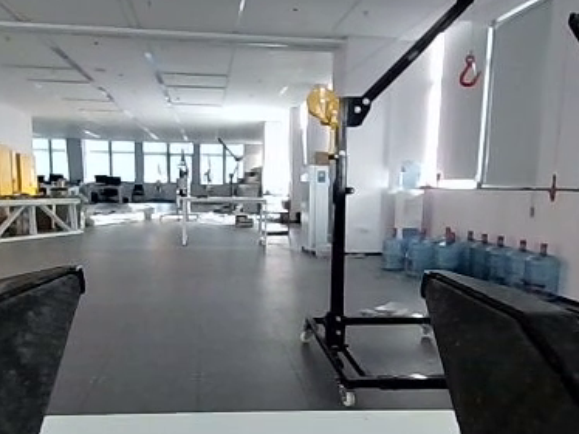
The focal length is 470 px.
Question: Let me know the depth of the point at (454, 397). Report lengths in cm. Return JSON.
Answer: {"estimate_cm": 8.5}

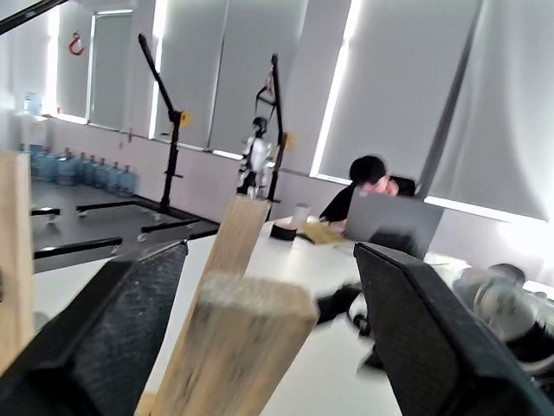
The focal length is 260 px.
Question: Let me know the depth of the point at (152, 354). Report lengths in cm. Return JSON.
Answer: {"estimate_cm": 7.5}

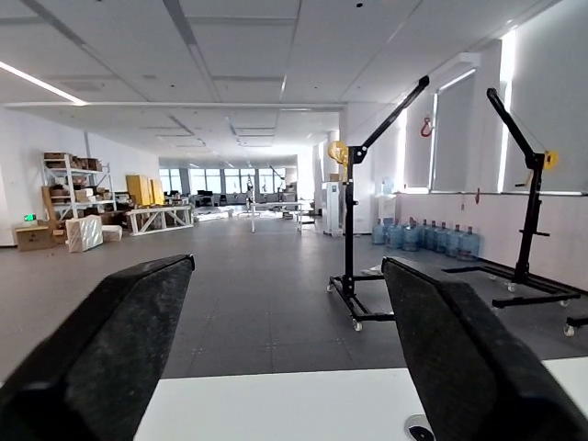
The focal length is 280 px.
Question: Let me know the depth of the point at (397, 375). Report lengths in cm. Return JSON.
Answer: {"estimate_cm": 46.8}

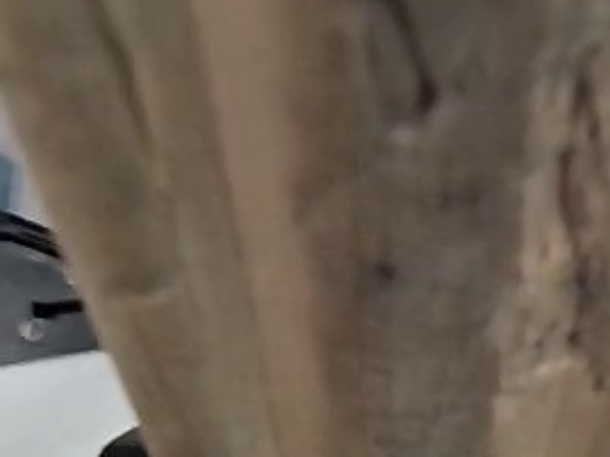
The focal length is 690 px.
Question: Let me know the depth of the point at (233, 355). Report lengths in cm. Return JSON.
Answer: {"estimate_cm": 5.2}

